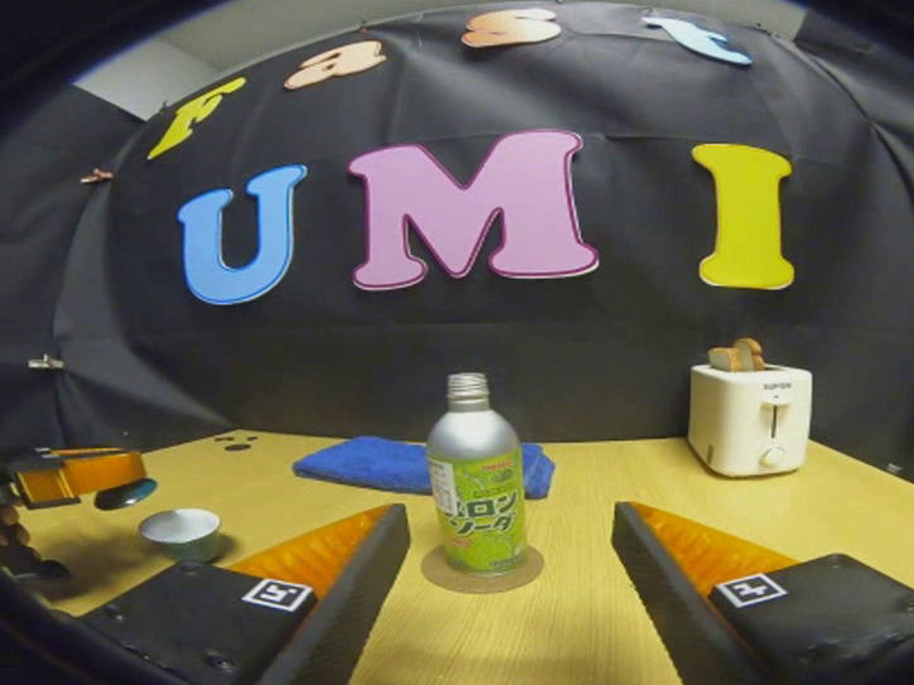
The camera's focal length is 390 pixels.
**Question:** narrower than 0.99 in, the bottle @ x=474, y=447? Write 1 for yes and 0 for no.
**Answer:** 0

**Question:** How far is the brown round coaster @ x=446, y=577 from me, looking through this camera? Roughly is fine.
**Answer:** 26 cm

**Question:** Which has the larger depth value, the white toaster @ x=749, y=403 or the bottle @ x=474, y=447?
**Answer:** the white toaster

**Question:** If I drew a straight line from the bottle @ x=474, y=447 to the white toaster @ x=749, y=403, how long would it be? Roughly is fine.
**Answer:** 33 cm

